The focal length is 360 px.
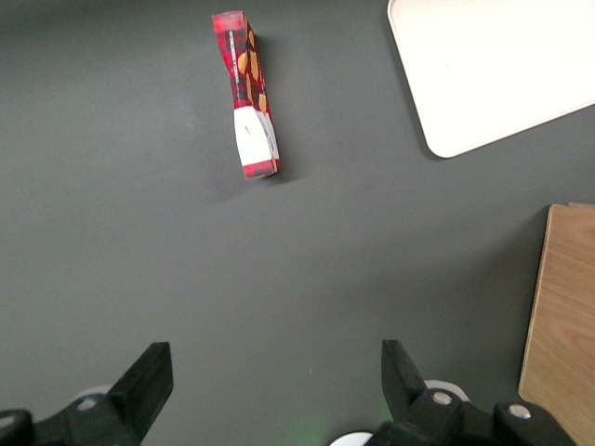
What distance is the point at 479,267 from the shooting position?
0.62 meters

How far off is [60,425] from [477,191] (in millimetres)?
627

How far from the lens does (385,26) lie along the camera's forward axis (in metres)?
0.55

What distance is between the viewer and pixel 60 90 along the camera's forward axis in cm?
56.5

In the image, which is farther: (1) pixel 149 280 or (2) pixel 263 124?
(1) pixel 149 280

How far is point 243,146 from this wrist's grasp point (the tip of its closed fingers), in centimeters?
37.2

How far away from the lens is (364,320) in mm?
640

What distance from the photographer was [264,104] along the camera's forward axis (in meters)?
0.55

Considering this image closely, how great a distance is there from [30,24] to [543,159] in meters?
0.83

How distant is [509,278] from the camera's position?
628 mm

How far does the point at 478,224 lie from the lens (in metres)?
0.61

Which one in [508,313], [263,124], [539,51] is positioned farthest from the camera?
[508,313]

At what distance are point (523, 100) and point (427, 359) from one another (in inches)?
18.38

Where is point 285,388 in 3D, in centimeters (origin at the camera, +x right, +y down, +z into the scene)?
(-2.6, 29.8, 66.5)

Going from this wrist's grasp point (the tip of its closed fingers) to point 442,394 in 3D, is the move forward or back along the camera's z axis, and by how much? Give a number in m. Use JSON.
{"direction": "back", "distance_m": 0.060}

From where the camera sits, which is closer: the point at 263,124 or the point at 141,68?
the point at 263,124

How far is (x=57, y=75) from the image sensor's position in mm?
561

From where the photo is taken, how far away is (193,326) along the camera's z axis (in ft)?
2.10

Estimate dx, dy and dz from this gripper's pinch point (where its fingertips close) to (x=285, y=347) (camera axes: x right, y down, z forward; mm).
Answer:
(-14, 164, 486)

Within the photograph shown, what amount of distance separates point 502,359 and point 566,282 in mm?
189

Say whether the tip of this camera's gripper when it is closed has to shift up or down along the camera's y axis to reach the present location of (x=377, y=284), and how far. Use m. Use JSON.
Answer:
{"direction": "down", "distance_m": 0.047}

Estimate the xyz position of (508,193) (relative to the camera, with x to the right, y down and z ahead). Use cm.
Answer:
(34.8, -5.7, 59.9)

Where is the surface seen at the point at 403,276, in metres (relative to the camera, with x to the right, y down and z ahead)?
(0.179, 0.084, 0.625)

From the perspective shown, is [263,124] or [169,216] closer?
[263,124]

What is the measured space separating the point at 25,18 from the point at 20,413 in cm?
67.0

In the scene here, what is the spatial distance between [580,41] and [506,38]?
0.11 meters

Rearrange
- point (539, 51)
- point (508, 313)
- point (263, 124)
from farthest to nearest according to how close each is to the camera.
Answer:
point (508, 313) → point (539, 51) → point (263, 124)
